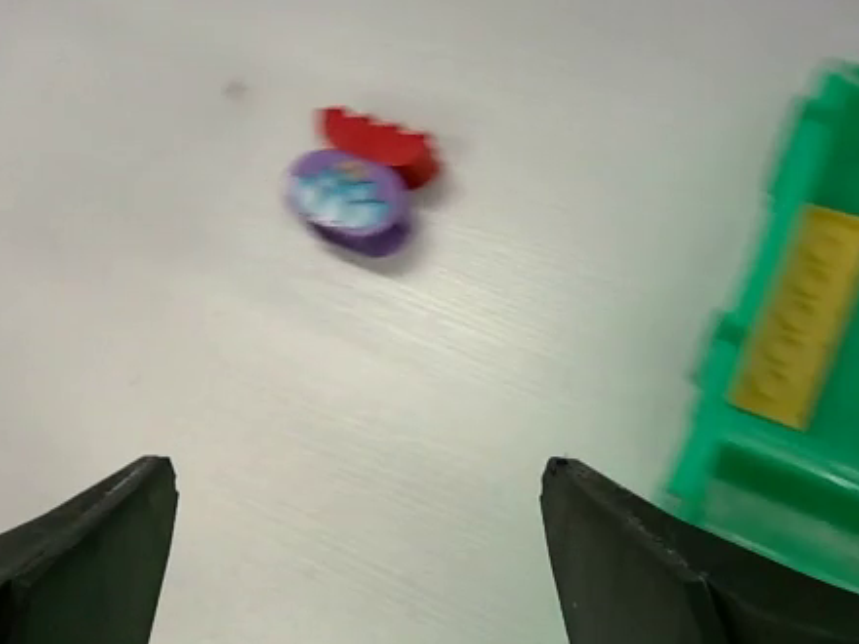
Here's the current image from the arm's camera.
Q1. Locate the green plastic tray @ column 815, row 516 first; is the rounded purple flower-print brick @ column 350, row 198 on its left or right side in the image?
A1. Left.

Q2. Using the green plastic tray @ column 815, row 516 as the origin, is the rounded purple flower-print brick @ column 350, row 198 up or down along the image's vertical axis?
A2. Up.

